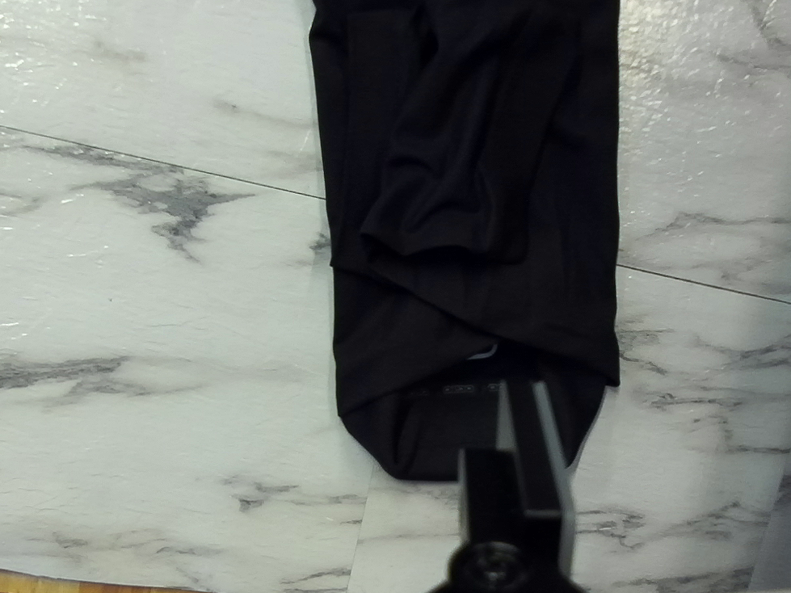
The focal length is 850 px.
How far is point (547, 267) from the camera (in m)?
0.538
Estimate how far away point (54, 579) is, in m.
0.554
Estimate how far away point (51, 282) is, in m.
0.511
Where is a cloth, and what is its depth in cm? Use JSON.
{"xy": [463, 44], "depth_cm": 47.8}
